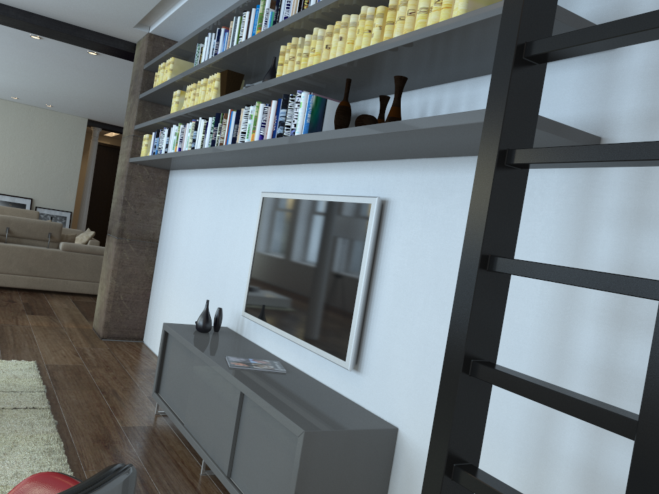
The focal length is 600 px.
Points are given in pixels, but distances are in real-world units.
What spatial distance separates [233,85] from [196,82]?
81 cm

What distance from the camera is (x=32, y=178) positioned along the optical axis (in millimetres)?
12274

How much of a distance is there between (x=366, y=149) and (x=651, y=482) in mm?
1795

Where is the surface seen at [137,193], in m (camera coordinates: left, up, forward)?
(1.87, 0.52, 5.85)

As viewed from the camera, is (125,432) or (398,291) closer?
(398,291)

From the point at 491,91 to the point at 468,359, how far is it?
686mm

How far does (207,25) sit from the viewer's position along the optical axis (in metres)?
4.18

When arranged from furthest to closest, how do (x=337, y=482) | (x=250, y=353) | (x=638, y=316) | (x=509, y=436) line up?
1. (x=250, y=353)
2. (x=337, y=482)
3. (x=509, y=436)
4. (x=638, y=316)

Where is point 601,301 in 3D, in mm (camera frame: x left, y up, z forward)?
(-808, -163, 1791)

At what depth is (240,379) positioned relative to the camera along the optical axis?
2857 mm

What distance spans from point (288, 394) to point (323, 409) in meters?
0.22

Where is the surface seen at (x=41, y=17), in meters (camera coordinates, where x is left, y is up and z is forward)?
(2.77, 2.20, 5.76)

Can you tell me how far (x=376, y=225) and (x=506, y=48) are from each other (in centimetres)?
133

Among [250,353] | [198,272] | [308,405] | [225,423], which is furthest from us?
[198,272]

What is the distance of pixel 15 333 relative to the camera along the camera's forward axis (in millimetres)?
5523

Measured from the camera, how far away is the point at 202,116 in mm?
4381

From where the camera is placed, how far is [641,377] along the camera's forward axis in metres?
1.66

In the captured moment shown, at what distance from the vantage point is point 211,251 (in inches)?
184

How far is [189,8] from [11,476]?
3703 mm

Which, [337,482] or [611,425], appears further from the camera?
[337,482]

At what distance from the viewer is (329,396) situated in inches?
111

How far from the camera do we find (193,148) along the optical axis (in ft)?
13.9

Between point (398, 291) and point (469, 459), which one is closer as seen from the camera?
point (469, 459)
